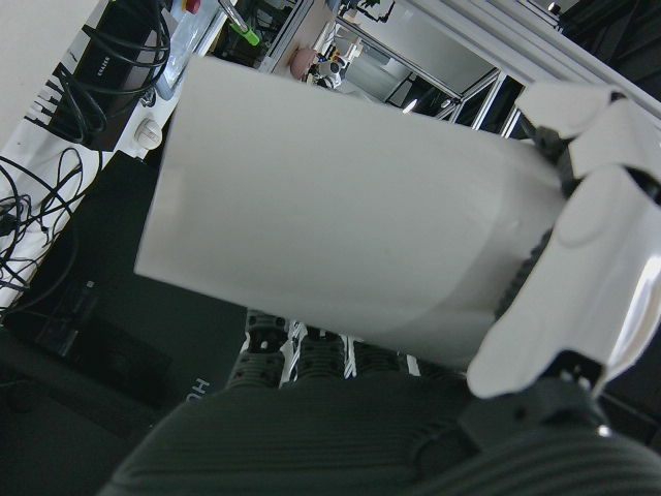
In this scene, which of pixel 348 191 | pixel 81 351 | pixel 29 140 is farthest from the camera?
pixel 81 351

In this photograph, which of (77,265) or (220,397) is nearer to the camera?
(220,397)

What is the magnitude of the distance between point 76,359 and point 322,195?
2.146 feet

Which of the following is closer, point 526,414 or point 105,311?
point 526,414

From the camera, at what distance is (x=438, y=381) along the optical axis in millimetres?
97

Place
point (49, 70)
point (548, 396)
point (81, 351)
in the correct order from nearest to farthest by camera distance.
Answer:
point (548, 396)
point (49, 70)
point (81, 351)

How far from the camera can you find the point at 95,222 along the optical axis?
0.657 metres

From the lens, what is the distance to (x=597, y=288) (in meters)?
0.074

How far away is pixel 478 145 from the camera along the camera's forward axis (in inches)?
4.46

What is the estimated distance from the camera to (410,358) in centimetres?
13.9

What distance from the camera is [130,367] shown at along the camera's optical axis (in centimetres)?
64.4

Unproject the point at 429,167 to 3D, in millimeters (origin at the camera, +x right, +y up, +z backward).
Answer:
(22, 19, -109)

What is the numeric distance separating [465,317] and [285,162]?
0.055m

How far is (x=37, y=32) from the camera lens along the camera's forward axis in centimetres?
34.4

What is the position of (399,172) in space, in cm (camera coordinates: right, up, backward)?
(1.5, 1.8, -10.8)

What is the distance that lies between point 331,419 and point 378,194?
49mm

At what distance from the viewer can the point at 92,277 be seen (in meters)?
0.648

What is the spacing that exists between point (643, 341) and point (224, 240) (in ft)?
0.281

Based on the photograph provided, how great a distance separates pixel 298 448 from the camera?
7.9 cm

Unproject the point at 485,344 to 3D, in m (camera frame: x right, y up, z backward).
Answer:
(0.028, -0.017, -0.086)

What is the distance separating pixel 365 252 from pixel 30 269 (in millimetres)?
686

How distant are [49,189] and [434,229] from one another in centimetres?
58.8

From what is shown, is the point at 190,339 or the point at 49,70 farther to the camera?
the point at 190,339
